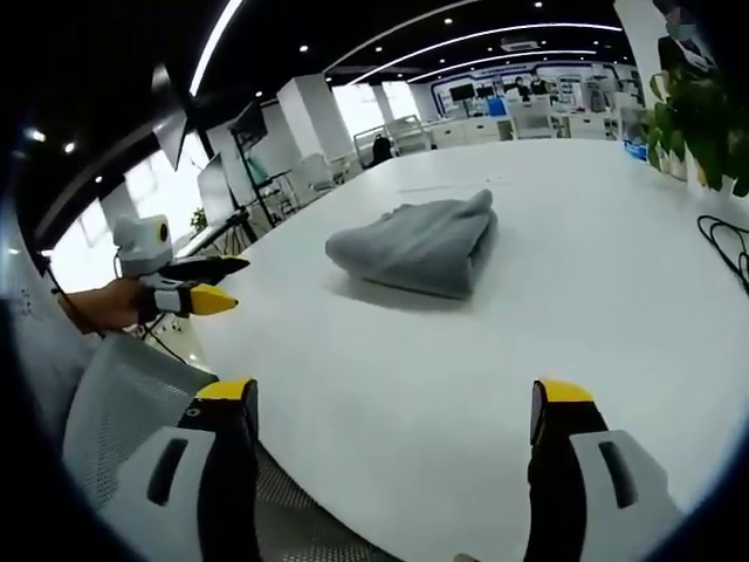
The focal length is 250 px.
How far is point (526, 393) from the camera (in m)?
0.139
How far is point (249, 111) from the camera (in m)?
1.457
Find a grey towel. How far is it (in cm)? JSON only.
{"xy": [423, 248], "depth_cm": 24.9}
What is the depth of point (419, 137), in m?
2.680
